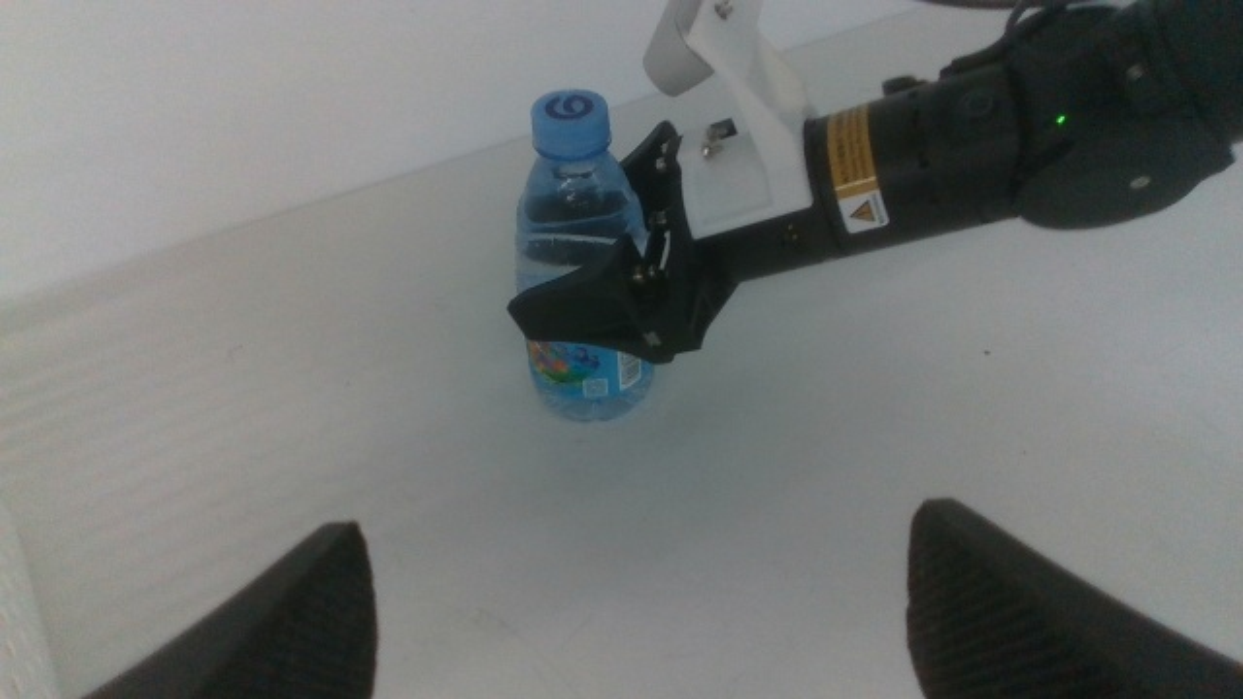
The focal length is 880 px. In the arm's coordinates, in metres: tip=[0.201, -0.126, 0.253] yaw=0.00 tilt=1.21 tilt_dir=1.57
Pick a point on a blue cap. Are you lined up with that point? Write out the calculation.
Blue cap: pixel (571, 125)
Spot straight below the gripper: below the image
Offset right in the image ~ -0.022 m
Offset up in the image ~ 0.253 m
Image right, in the arm's axes = (cos(yaw), sin(yaw)) = (cos(0.00), sin(0.00)) = (1.000, 0.000)
Image up, in the arm's axes = (-sin(yaw), cos(yaw)) = (0.000, 1.000)
Move = offset right * image right + offset up * image up = -0.022 * (1.000, 0.000) + 0.253 * (0.000, 1.000) = (-0.022, 0.253) m
New position = tip + move = (0.201, -0.126) + (-0.022, 0.253) = (0.179, 0.127) m
Length of the move = sqrt((-0.022)**2 + 0.253**2) = 0.254 m
Lined up (within 0.02 m)? 0.254 >= 0.02, so no
